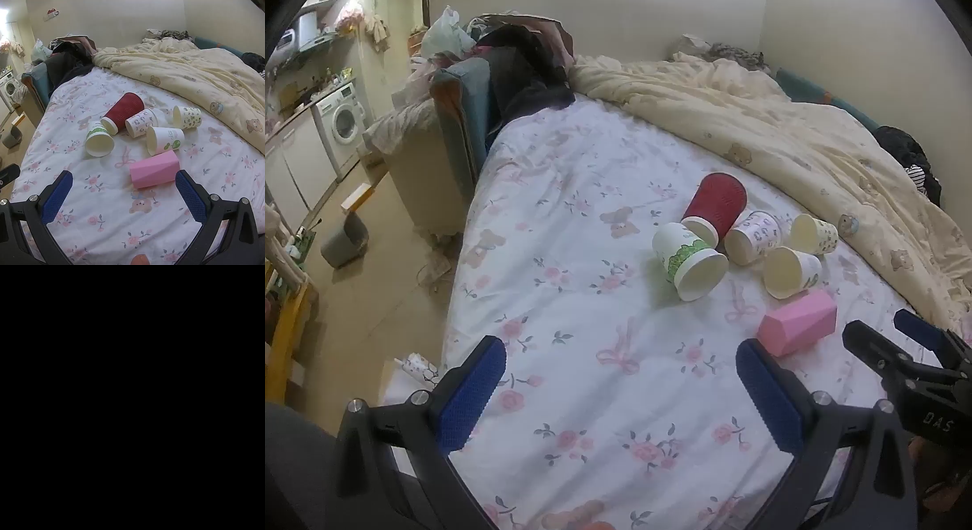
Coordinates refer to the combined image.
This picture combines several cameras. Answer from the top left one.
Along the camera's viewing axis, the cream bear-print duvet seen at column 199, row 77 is 46 cm out.
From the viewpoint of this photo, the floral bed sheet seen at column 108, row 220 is 20 cm away.
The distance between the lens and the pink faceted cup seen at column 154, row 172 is 22 cm.
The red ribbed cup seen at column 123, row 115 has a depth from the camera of 35 cm.
